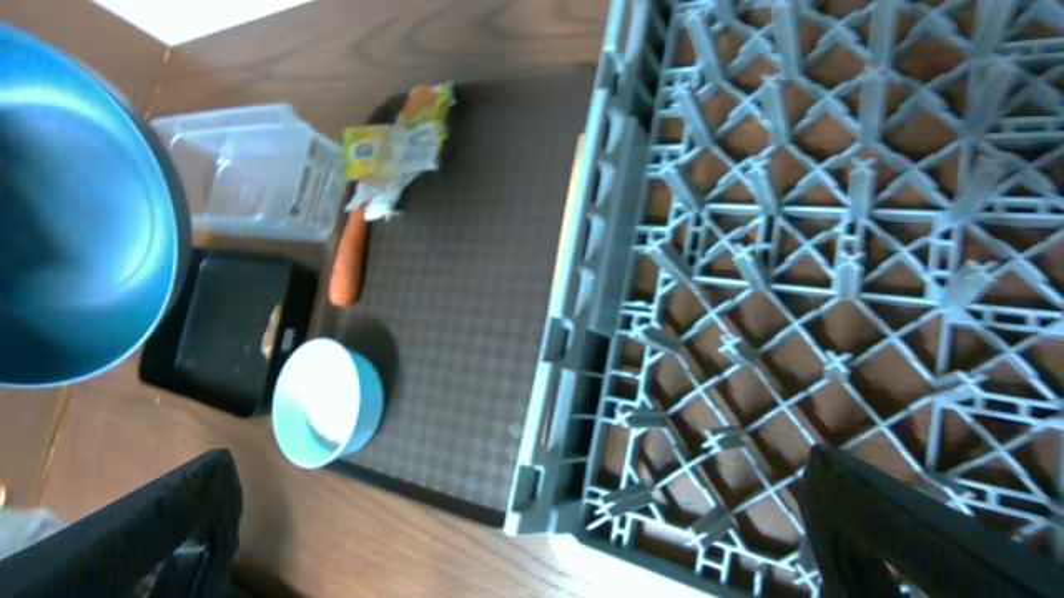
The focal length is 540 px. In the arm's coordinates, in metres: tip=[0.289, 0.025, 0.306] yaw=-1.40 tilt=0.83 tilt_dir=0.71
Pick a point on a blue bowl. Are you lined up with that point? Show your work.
Blue bowl: pixel (93, 206)
Spot straight below the gripper: (757, 452)
Error right in the image ~ -0.323 m
Error up in the image ~ 0.141 m
Image right, in the arm's axes = (cos(yaw), sin(yaw)) = (cos(-1.40), sin(-1.40)) = (0.170, -0.985)
Image up, in the arm's axes = (-sin(yaw), cos(yaw)) = (0.985, 0.170)
Move = error right * image right + error up * image up = -0.323 * (0.170, -0.985) + 0.141 * (0.985, 0.170) = (0.084, 0.342) m
Target = tip + move = (0.289, 0.025) + (0.084, 0.342) = (0.373, 0.367) m
Length of the move = sqrt(0.084**2 + 0.342**2) = 0.352 m
Lined up (within 0.02 m)? 0.352 >= 0.02, so no
